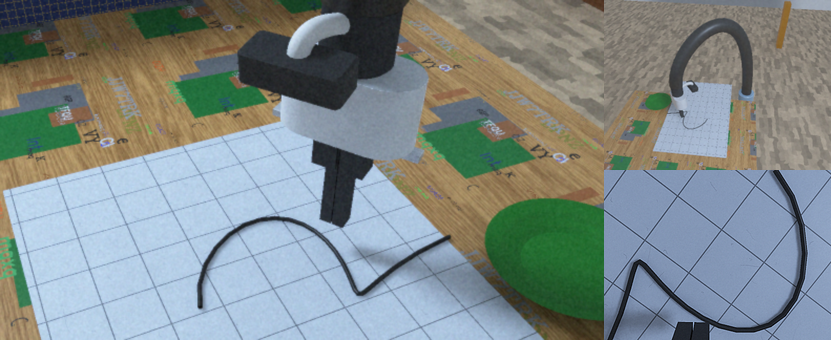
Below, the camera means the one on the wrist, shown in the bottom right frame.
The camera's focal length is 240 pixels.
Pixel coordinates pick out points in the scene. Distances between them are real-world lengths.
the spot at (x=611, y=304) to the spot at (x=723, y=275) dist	8.8cm
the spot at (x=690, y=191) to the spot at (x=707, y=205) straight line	1.7cm
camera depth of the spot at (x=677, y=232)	18.0cm
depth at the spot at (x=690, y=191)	17.8cm
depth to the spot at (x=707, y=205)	17.9cm
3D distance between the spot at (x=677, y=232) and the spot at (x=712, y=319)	7.2cm
